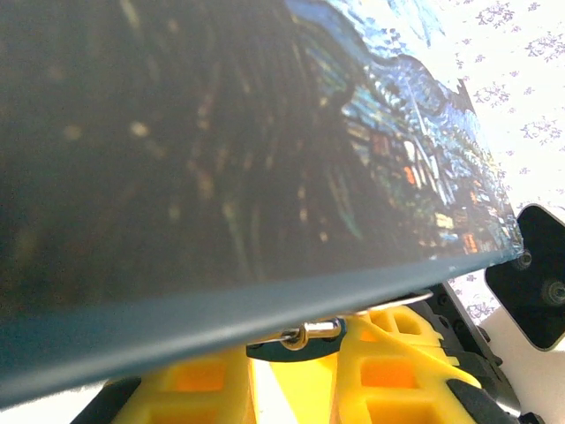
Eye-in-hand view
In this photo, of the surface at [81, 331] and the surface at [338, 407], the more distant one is the surface at [338, 407].
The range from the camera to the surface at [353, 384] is 61 mm.
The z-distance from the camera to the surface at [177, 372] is 69 mm.
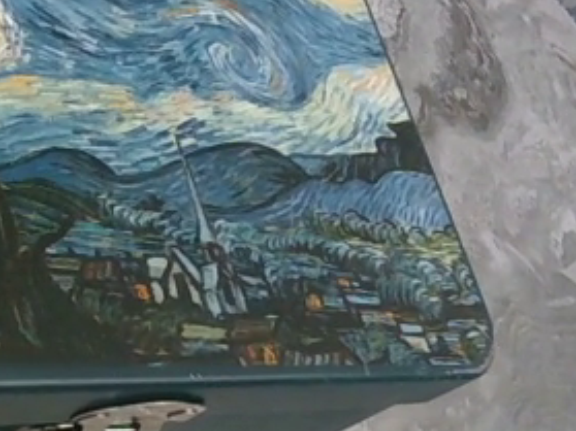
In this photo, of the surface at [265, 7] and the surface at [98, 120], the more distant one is the surface at [265, 7].
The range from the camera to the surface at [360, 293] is 155 mm.
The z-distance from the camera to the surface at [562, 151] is 453 mm.
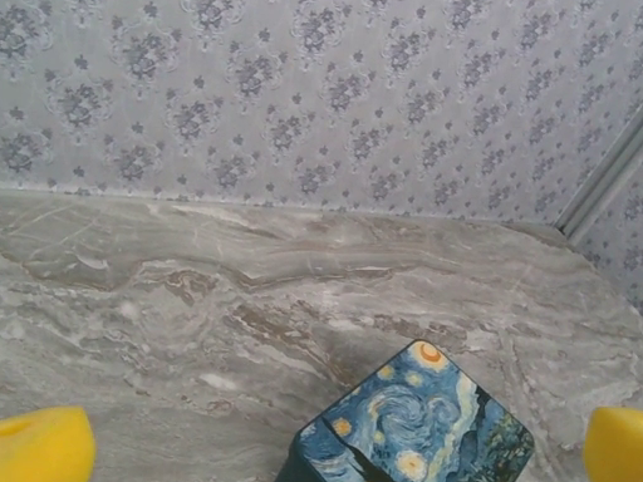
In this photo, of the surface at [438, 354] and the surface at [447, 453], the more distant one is the surface at [438, 354].
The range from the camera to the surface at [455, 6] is 575 mm.
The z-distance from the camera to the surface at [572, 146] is 805 mm.
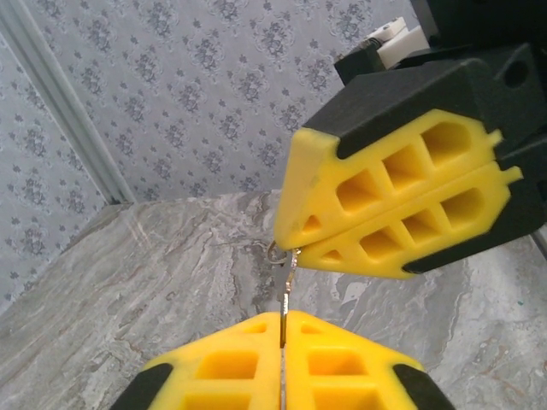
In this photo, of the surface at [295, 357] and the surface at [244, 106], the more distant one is the surface at [244, 106].
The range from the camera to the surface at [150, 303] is 428 mm.
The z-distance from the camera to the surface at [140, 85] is 584 mm.
